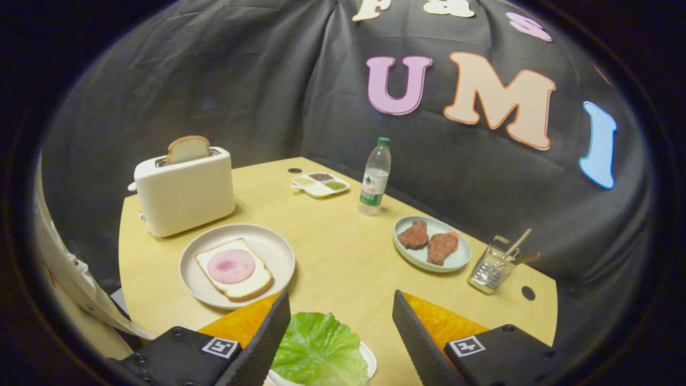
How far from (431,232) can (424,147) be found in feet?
1.131

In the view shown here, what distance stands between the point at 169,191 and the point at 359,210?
1.542 ft

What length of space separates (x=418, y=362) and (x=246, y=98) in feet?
3.627

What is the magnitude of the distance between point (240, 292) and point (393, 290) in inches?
9.96

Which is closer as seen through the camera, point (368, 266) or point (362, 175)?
point (368, 266)

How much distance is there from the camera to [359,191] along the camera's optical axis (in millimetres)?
699

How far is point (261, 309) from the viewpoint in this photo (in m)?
0.100

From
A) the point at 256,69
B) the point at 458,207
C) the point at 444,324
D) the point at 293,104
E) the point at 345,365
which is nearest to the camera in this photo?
the point at 444,324

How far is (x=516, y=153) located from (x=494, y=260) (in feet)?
1.249

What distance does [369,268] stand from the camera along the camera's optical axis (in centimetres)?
37.2

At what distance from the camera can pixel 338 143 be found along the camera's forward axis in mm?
938

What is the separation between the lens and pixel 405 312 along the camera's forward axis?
4.00 inches

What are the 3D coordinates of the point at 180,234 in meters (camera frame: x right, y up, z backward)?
(-0.363, -0.093, -0.358)

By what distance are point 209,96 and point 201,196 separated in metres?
0.673

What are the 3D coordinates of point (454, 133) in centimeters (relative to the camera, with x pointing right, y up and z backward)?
(34.5, 22.7, -57.8)

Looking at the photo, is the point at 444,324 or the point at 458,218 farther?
the point at 458,218

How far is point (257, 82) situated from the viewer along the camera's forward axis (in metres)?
0.826

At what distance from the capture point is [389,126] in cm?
74.0

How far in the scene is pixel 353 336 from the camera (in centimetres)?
22.0

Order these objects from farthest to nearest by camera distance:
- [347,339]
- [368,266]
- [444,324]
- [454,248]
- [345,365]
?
[454,248], [368,266], [347,339], [345,365], [444,324]

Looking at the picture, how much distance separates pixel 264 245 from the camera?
14.59 inches

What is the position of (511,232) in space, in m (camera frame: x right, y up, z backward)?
(0.535, -0.127, -0.502)

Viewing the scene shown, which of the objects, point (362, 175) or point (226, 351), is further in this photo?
point (362, 175)
